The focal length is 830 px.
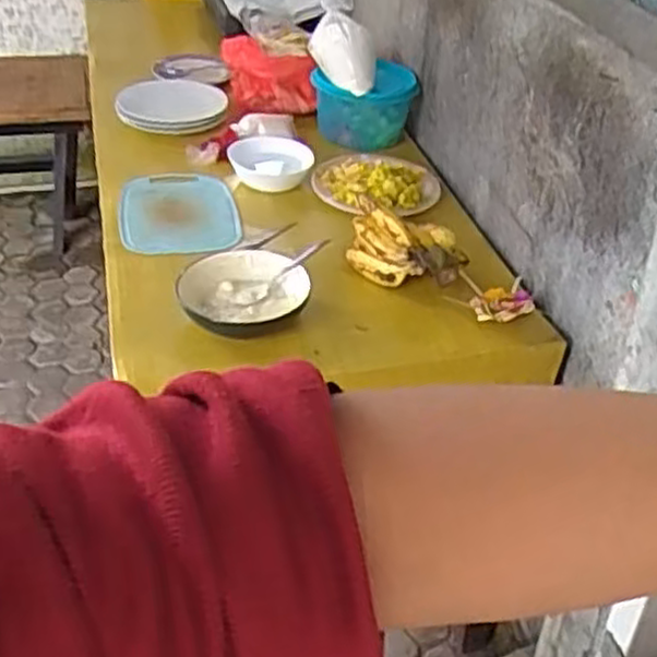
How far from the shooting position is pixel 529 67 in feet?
3.810

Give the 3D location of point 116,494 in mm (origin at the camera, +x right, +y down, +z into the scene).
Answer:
(-61, 48, 244)

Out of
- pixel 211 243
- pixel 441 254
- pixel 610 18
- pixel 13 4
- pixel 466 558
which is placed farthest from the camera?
pixel 13 4

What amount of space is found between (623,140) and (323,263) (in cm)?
45.0

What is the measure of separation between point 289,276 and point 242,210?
332 mm

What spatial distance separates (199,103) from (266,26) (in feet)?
0.837

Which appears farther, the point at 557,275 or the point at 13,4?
the point at 13,4

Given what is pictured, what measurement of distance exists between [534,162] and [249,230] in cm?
47.2

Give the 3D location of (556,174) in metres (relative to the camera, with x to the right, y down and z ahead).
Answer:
(0.320, -0.217, 1.147)

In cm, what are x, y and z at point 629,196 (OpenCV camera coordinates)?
(36.1, -15.8, 97.4)

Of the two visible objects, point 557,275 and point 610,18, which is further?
point 557,275

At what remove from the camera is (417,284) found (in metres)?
1.193

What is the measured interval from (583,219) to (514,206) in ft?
0.642

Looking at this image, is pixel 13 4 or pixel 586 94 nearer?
pixel 586 94

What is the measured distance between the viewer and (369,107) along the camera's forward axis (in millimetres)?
1541

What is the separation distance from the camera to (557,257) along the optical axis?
1.151 meters

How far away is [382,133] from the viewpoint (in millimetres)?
1591

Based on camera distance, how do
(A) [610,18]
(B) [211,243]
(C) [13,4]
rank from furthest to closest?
(C) [13,4] > (B) [211,243] > (A) [610,18]

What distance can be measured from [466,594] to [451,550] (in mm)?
18

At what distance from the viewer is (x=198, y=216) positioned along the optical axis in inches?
52.32

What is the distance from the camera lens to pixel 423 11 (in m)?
1.538

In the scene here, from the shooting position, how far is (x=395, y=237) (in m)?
1.190

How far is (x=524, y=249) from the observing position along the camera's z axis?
47.89 inches
